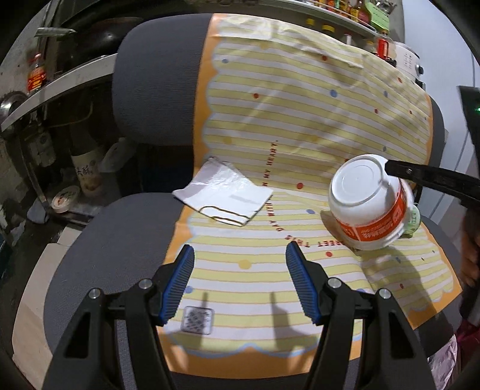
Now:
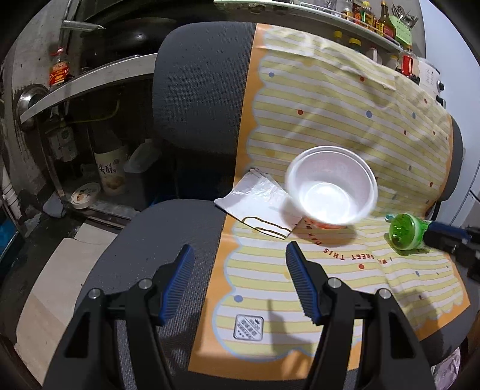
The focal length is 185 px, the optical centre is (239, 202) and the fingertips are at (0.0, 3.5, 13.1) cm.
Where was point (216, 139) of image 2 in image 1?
[173, 131]
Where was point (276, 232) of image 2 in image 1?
[233, 220]
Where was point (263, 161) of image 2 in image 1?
[221, 149]
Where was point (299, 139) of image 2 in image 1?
[257, 124]
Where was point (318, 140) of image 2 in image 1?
[277, 123]
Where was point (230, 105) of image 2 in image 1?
[184, 95]
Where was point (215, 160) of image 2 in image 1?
[183, 153]
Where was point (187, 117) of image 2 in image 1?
[145, 111]
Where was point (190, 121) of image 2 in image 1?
[147, 115]
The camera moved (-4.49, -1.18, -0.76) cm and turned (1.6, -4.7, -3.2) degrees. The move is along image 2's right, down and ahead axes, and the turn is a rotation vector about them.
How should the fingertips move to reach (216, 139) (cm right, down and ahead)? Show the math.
Match in image 1: (173, 131)
Lens distortion: too large to triangulate
Depth by eye ≈ 31.2 cm
Right of the camera ≈ -4.0 cm
Down from the camera ≈ -11.0 cm
From the fingertips = (right, down, depth) - fingertips = (-4.0, -11.0, 31.2) - (0.0, 3.5, 13.1) = (-4.0, -14.5, 18.1) cm
If I closed now, would that point be between the fingertips? no
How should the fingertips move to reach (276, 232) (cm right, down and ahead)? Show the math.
Match in image 1: (233, 220)
Lens distortion: small
Without the rotation = (233, 220) rotated by (-1.6, 4.7, 3.2) degrees = (247, 225)
Disparity in x = 247 - 276 = -29 px
Pixels from centre = 247 - 239 = 8 px
Depth = (focal length × move right - pixels from centre × move ahead) / disparity = (185 × (-4.49) - 8 × (-0.76)) / (-29) = (-830.65 - (-6.08)) / (-29) = -824.57 / (-29) = 28.4 cm
Right of the camera ≈ 5.7 cm
Down from the camera ≈ 4.8 cm
From the fingertips = (right, down, depth) - fingertips = (5.7, 4.8, 28.4) - (0.0, 3.5, 13.1) = (5.7, 1.3, 15.3) cm
If I closed now, would that point be between the fingertips? no
